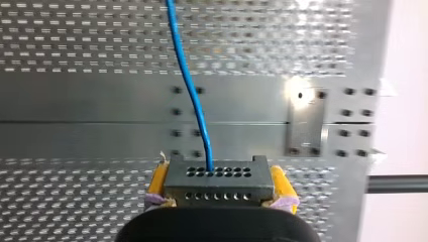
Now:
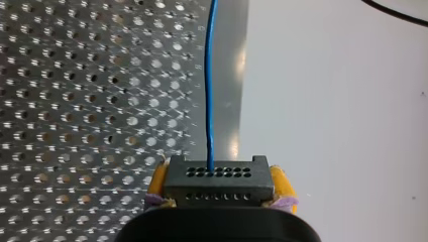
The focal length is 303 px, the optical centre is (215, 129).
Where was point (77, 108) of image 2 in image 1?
out of view
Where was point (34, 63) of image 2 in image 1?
out of view
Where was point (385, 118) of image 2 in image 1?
out of view
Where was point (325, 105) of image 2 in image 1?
out of view
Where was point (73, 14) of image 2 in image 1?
out of view
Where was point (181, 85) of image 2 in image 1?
out of view
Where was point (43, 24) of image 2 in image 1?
out of view
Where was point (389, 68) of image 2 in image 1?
out of view
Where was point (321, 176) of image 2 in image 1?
out of view
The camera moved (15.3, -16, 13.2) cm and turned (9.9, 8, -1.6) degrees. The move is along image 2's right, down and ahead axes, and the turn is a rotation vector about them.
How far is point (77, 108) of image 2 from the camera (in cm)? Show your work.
Same point in image 1: out of view, so can't triangulate
Depth: about 29.9 cm
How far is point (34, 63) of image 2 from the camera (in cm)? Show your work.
Same point in image 1: out of view, so can't triangulate
Depth: about 29.1 cm
